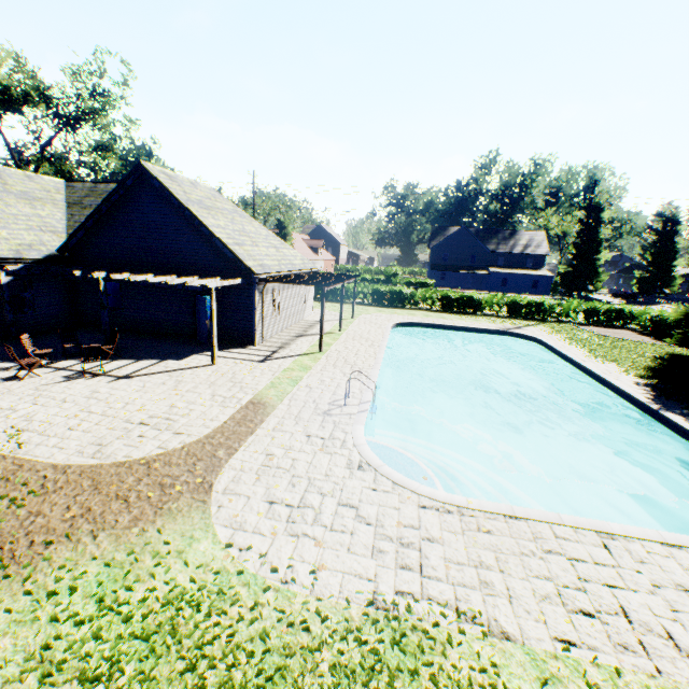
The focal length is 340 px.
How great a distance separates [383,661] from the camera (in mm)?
3949

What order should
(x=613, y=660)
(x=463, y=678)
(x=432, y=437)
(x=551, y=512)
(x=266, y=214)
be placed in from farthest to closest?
1. (x=266, y=214)
2. (x=432, y=437)
3. (x=551, y=512)
4. (x=613, y=660)
5. (x=463, y=678)

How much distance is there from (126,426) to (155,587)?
5.09 metres

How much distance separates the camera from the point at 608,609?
188 inches

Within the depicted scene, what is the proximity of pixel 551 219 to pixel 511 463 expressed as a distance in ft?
259

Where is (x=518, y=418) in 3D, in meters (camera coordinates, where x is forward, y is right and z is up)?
(16.52, 8.34, -3.54)

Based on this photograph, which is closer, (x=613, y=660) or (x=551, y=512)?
(x=613, y=660)

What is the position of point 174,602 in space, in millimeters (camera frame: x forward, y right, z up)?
(4492, -2211, -3362)

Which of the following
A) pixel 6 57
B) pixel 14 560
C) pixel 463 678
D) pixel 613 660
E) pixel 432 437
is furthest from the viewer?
pixel 6 57

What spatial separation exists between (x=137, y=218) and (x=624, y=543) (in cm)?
2002

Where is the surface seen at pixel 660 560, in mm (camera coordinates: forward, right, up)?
(5676, 5206, -3556)

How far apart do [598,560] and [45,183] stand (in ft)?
95.3

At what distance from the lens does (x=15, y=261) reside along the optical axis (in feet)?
47.9

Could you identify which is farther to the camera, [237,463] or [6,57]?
[6,57]

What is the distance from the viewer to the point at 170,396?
1048 cm

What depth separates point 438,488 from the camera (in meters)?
7.25

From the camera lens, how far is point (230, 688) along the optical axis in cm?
362

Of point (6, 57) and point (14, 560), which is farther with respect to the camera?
point (6, 57)

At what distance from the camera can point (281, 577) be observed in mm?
4871

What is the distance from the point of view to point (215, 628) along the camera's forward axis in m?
4.22

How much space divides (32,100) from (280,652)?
42986 millimetres

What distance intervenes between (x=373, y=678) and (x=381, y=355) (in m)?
12.9

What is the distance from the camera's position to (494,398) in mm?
19109
